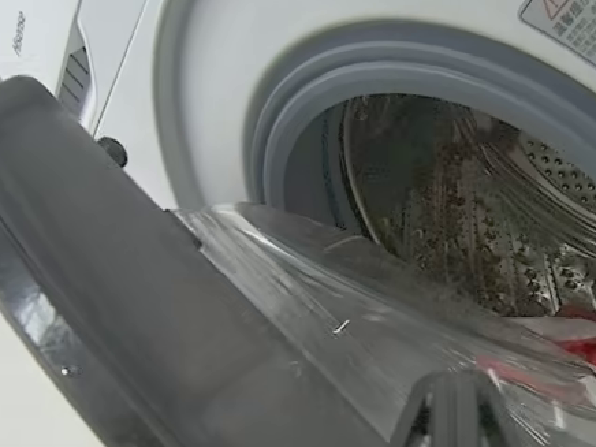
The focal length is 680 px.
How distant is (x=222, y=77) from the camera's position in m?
0.376

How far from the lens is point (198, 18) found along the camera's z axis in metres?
0.358

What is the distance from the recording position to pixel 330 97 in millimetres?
330

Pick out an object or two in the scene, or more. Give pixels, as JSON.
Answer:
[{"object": "steel drum", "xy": [487, 202]}]

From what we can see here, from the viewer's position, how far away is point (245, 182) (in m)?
0.421

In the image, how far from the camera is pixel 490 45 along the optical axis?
0.256m

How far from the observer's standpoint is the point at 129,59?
0.403 metres
